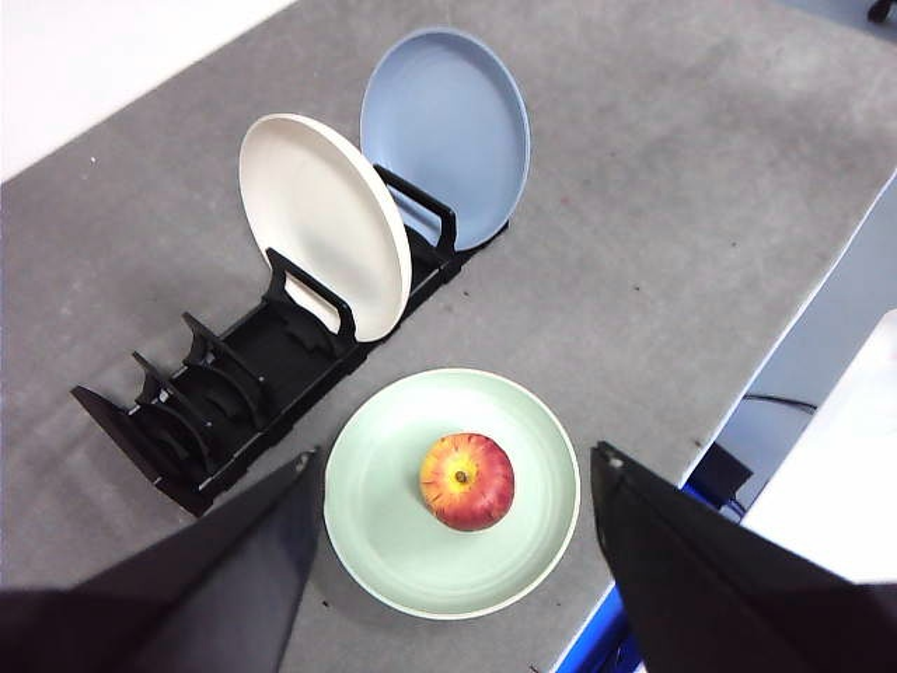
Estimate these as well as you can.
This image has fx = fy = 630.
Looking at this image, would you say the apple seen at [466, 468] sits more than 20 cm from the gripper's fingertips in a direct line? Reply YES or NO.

YES

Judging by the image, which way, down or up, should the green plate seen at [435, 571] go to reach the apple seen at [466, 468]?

up

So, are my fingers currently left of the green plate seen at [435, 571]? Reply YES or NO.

NO

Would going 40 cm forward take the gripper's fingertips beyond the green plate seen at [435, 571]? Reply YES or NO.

YES

